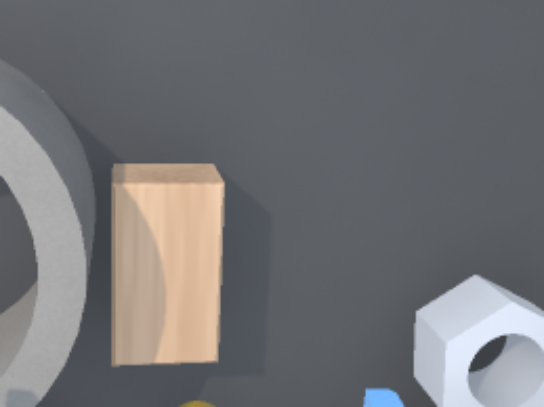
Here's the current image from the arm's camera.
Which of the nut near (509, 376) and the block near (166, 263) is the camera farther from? The nut
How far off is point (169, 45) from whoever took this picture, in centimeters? 17.7 centimeters
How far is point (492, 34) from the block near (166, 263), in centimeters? 11.5 centimeters
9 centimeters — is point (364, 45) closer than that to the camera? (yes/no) No
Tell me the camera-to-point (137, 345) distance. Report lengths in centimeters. 17.5 centimeters
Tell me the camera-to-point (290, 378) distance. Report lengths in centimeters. 21.5 centimeters
